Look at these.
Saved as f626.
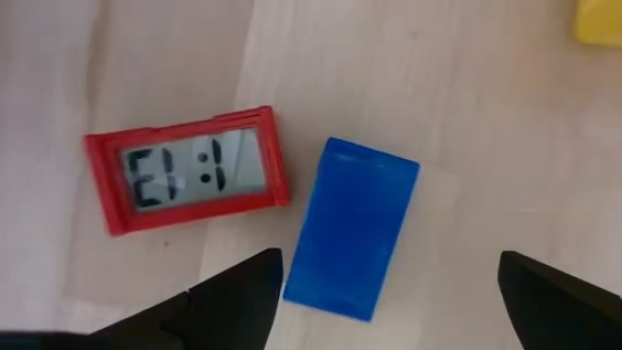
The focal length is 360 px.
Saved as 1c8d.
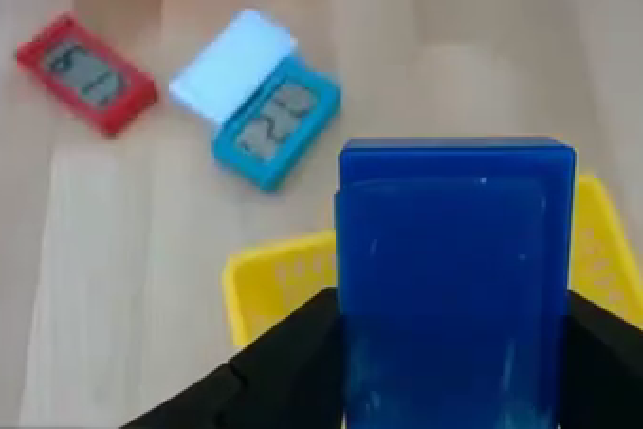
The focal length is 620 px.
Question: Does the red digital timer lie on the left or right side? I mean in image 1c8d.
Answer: left

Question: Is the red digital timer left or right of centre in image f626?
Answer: left

